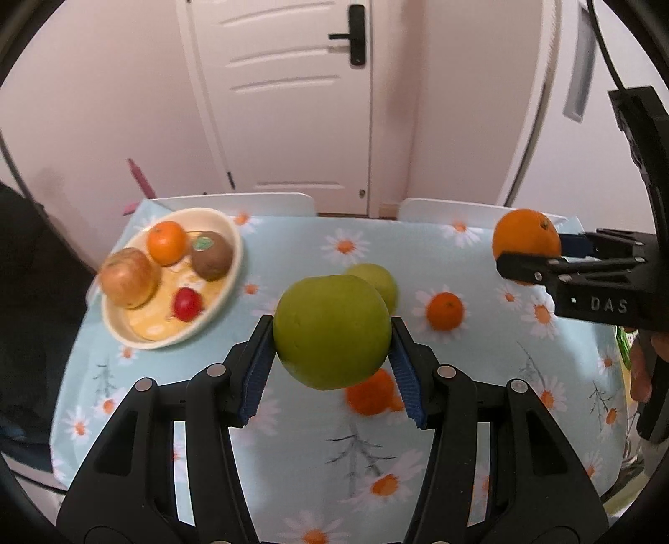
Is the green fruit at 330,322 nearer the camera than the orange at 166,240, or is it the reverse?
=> green fruit
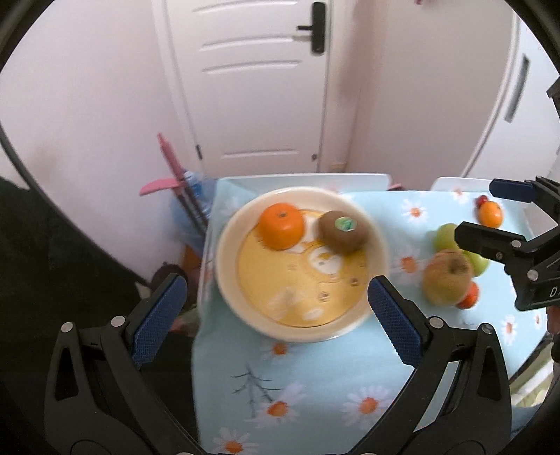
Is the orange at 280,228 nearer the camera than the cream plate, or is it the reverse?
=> orange
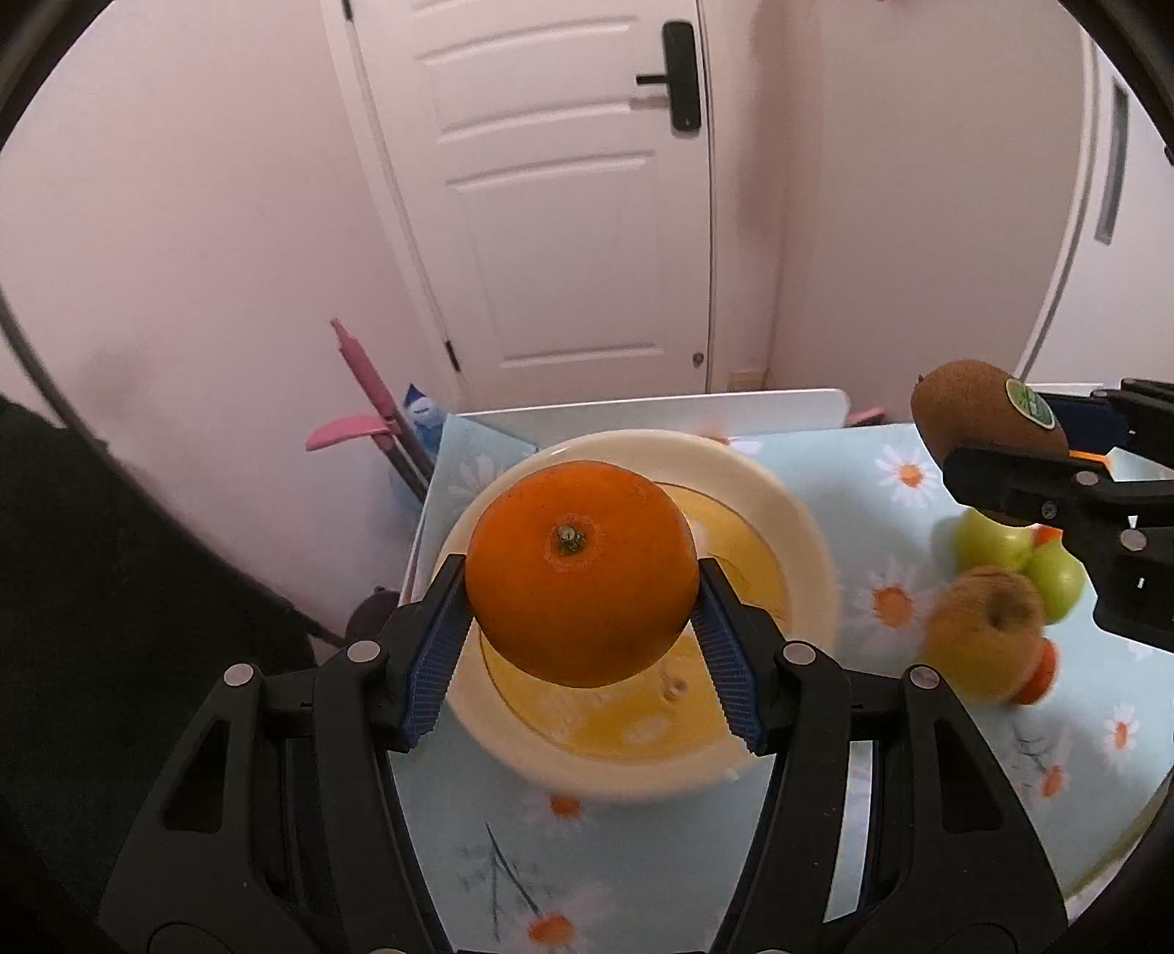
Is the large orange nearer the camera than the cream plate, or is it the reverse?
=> large orange
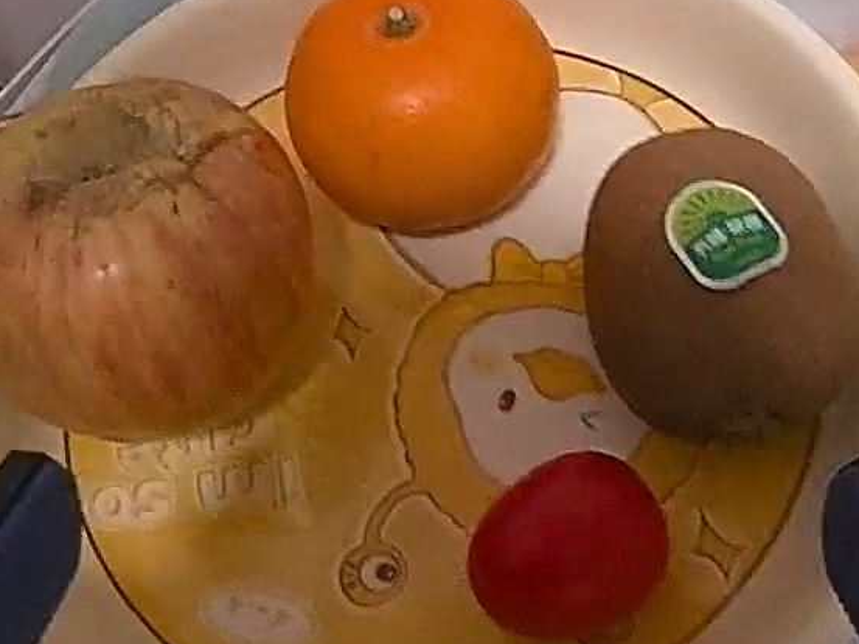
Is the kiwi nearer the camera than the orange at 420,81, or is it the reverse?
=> kiwi
